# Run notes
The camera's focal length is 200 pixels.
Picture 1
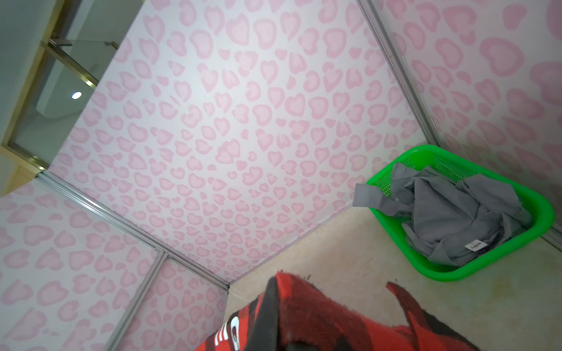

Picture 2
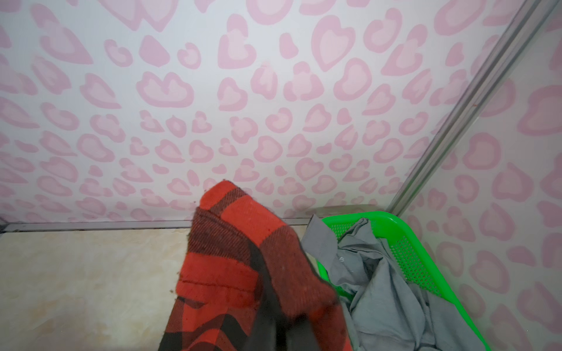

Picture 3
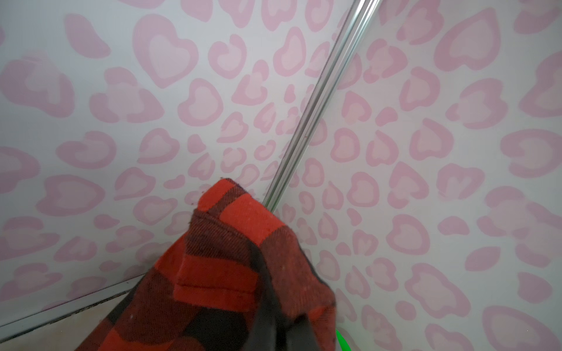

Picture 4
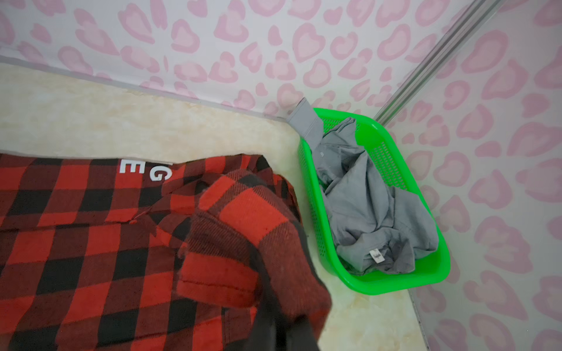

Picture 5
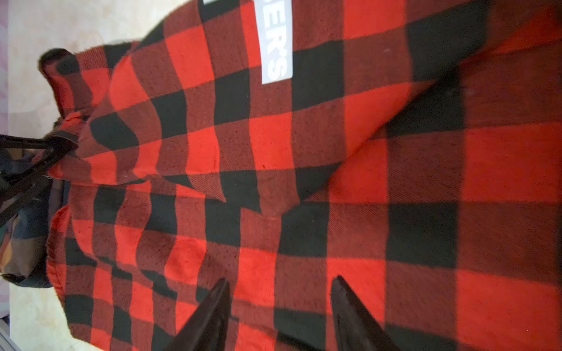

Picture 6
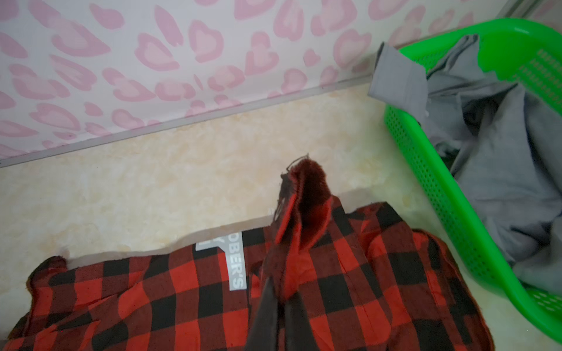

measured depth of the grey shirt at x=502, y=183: 26.7 centimeters
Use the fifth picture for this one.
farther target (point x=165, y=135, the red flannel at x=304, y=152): Point x=165, y=135
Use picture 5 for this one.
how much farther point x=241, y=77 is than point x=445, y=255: 3.3 centimeters
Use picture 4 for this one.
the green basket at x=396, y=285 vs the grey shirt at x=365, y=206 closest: The green basket
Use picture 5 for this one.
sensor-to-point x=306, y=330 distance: 15.0 centimeters
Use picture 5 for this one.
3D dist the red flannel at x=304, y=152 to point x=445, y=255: 10.1 centimeters
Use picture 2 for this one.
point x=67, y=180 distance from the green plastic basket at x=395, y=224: 84.9 centimeters
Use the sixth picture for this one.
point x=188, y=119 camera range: 43.1 centimeters
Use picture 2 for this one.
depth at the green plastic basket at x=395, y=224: 52.2 centimeters
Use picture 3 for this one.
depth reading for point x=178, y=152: 34.0 centimeters
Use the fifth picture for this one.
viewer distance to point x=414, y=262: 12.0 centimeters
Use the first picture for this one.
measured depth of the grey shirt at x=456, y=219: 50.6 centimeters
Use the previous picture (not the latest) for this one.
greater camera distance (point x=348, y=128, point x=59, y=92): Point x=59, y=92
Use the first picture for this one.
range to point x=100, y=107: 68.4 centimeters
